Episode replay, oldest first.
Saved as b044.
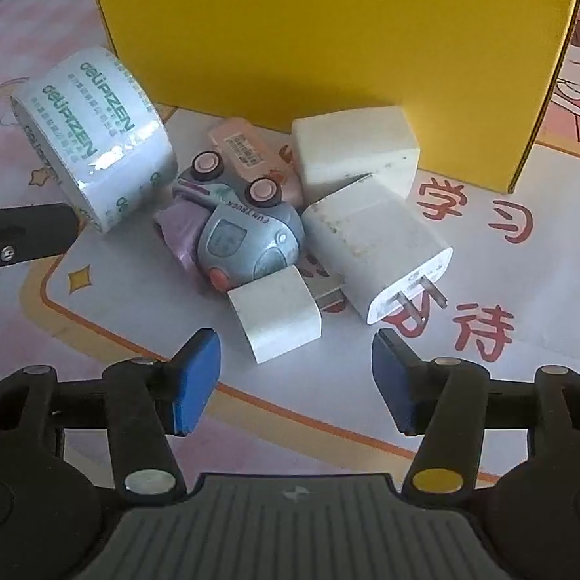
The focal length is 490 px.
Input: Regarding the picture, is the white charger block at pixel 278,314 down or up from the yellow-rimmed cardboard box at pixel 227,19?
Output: Down.
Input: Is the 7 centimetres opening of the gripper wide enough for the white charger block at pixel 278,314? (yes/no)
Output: Yes.
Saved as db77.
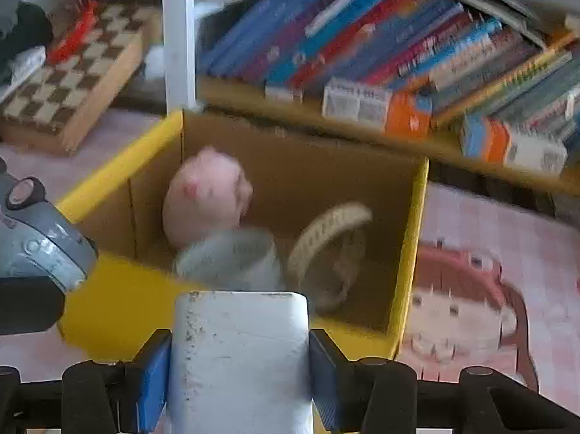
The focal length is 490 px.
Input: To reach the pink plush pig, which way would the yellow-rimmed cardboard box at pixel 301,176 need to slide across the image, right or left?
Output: Left.
